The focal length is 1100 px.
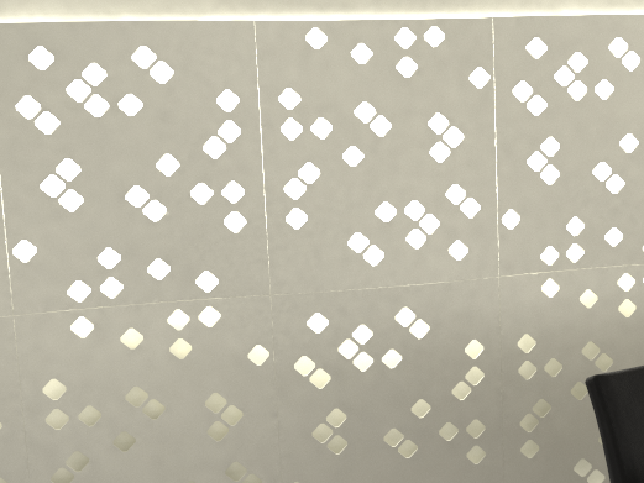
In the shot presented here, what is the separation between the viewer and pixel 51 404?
102 inches

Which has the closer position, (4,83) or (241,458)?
(4,83)

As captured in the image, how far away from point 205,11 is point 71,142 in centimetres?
45

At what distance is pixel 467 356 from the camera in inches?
110

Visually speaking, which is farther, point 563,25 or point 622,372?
point 563,25

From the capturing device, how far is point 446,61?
2.74 metres

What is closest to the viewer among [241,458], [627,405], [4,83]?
[627,405]

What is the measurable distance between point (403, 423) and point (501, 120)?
2.66 ft

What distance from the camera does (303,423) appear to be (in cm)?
273

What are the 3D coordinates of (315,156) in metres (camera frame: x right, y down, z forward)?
(-0.01, -0.21, 2.68)

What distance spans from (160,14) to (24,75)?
13.7 inches

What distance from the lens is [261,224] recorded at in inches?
105

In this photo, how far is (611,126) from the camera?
283 centimetres

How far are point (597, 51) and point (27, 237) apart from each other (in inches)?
58.0

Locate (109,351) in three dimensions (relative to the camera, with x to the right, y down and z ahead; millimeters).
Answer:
(-503, 262, 2627)

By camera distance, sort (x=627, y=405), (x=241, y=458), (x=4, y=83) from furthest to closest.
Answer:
(x=241, y=458) → (x=4, y=83) → (x=627, y=405)

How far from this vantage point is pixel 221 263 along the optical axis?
2.66 m

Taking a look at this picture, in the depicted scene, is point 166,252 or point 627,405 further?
point 166,252

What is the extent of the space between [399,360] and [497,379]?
0.86 ft

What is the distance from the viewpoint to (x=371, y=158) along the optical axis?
2.71m

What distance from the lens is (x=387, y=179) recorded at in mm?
2716

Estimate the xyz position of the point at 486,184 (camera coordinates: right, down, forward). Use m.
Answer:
(0.42, -0.14, 2.78)

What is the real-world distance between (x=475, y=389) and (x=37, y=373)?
1087mm
